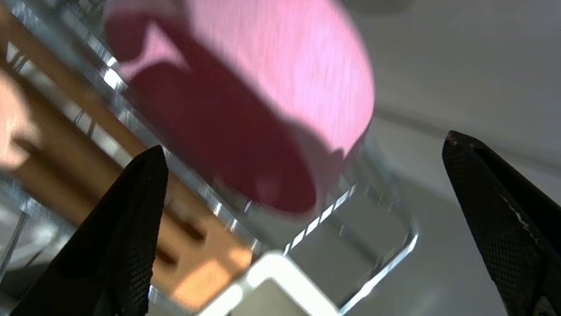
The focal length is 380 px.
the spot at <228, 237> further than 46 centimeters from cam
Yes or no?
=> No.
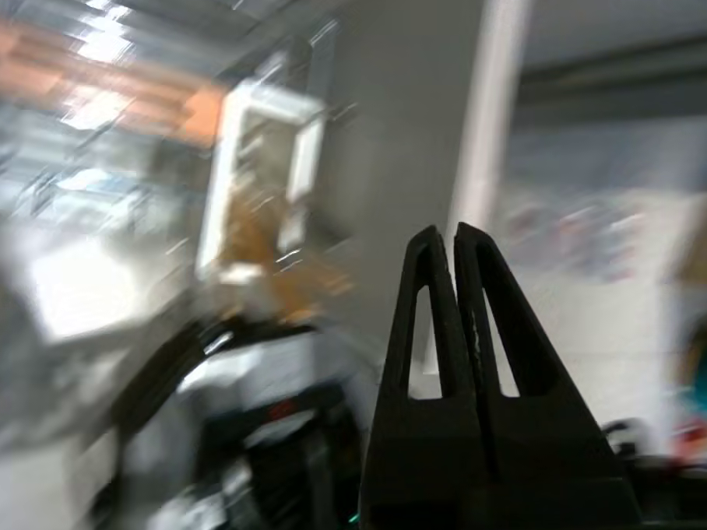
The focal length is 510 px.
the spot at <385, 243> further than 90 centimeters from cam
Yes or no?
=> No.
